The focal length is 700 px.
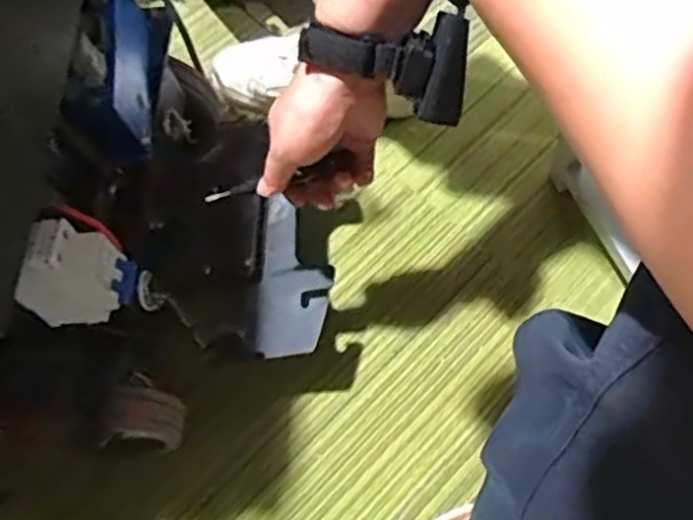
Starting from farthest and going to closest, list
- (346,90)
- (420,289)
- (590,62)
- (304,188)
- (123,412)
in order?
1. (420,289)
2. (123,412)
3. (304,188)
4. (346,90)
5. (590,62)

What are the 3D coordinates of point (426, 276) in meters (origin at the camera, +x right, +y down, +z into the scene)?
(0.091, 0.017, 0.761)

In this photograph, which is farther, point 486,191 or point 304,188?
point 486,191

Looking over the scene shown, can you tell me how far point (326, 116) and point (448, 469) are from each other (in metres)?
0.369

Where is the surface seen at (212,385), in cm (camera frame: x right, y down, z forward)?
(-12.8, 12.6, 74.6)

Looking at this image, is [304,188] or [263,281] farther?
[263,281]

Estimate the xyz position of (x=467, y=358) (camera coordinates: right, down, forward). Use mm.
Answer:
(127, 101, 711)

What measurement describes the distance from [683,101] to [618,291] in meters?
0.616

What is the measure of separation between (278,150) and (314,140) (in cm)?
2.6

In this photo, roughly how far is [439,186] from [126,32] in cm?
34.6

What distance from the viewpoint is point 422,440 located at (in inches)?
26.89

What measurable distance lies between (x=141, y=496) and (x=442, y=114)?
0.483 meters

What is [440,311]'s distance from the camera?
0.739 meters

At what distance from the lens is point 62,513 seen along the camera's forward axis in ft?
2.381

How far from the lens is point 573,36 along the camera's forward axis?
0.168 meters

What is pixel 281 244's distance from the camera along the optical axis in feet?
2.287

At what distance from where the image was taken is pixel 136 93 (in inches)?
26.25

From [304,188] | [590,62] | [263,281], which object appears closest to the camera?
[590,62]

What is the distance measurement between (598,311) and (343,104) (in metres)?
0.391

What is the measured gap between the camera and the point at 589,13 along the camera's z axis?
165mm

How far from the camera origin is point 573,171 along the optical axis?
2.441ft

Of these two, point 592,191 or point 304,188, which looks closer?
point 304,188

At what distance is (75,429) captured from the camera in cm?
59.6
